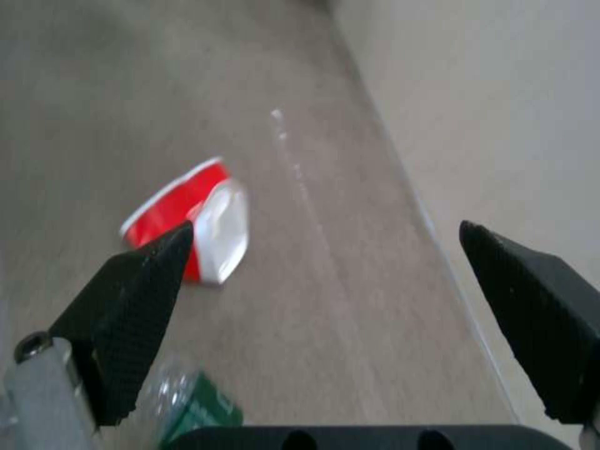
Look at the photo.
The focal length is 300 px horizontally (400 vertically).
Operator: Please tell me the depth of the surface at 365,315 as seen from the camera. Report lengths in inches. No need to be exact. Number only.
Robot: 18
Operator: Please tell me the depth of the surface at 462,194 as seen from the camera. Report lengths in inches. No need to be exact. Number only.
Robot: 28
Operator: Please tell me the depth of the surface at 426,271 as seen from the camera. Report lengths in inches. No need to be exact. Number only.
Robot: 25
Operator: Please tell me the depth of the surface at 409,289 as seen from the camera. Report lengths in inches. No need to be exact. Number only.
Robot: 22
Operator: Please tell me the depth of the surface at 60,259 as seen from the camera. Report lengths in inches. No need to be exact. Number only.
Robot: 10
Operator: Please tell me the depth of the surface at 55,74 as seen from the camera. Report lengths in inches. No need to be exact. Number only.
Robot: 12
